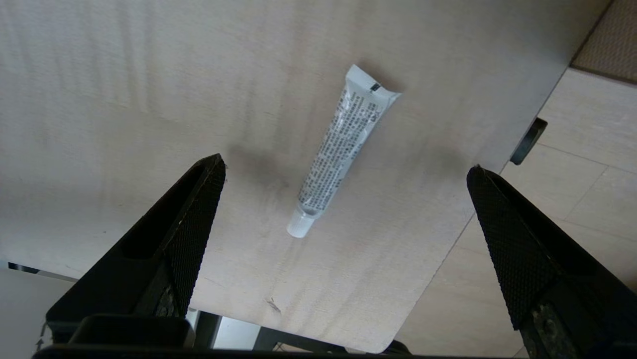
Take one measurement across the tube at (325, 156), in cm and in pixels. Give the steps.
Actual size ≈ 5.7 cm
Edge pixels: (297, 201), (375, 80)
Apparent size = √((375 - 297)² + (201 - 80)²) = 144 px
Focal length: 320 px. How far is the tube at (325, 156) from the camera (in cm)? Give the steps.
Distance = focal length · actual size / apparent size = 320 · 5.7 / 144 = 12.7 cm
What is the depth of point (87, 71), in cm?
11.5
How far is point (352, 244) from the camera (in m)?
0.145
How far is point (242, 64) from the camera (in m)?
0.108
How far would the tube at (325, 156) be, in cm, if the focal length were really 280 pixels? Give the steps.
Distance = focal length · actual size / apparent size = 280 · 5.7 / 144 = 11.1 cm
